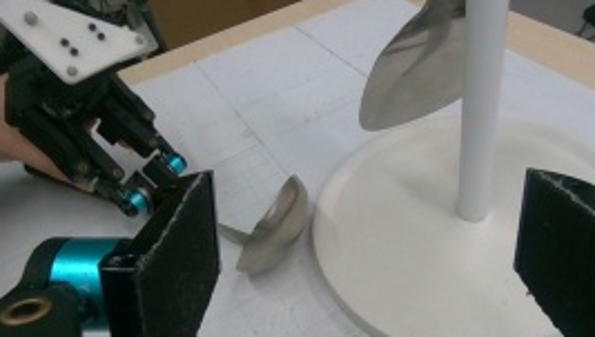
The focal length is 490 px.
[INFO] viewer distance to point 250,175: 15.6 inches.
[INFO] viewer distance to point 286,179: 15.1 inches.
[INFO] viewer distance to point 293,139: 16.6 inches.
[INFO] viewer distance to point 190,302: 3.5 inches.
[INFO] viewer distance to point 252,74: 20.7 inches.
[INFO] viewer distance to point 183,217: 3.4 inches.
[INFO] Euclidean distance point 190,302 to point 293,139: 13.3 inches.
